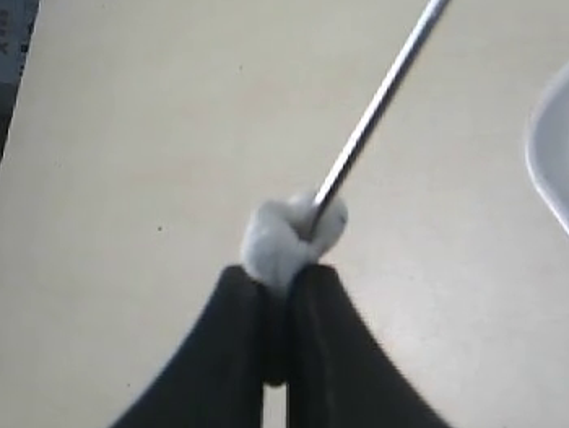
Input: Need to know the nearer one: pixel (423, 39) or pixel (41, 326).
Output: pixel (423, 39)
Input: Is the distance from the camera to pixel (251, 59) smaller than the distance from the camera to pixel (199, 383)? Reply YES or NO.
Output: NO
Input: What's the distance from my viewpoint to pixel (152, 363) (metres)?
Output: 0.549 m
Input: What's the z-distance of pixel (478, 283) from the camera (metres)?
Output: 0.344 m
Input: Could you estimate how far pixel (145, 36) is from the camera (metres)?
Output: 0.672 m
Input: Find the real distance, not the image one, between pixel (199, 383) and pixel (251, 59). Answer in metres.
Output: 0.456 m
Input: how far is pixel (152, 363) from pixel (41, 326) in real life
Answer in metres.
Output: 0.212 m
